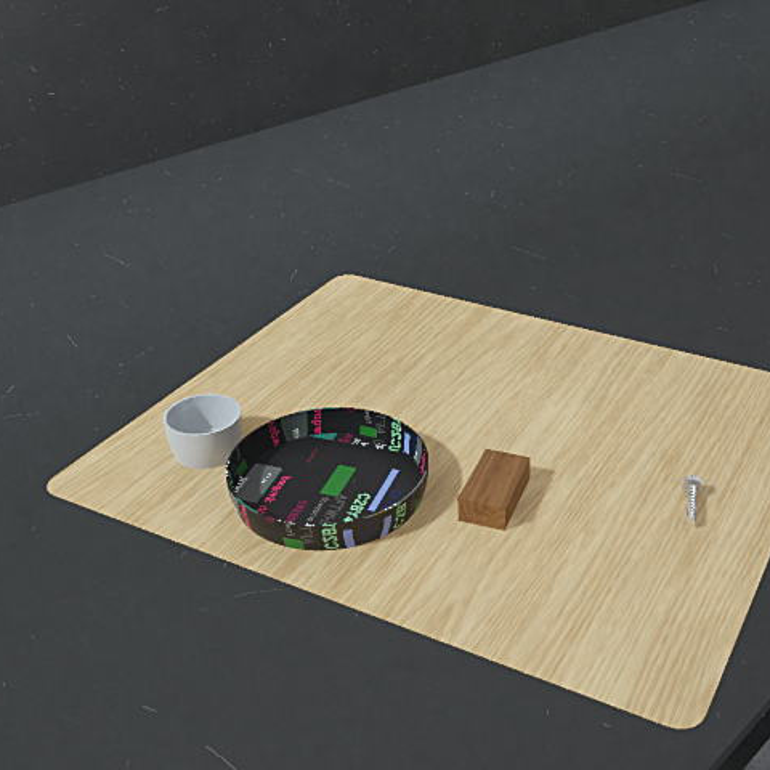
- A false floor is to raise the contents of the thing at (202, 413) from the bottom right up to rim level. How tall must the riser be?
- 0.9 in.
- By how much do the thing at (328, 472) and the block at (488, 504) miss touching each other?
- 0.8 in.
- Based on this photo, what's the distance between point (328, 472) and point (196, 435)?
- 3.0 in.
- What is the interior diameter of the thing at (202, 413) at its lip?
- 1.6 in.
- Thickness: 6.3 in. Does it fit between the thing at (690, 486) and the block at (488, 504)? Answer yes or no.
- No.
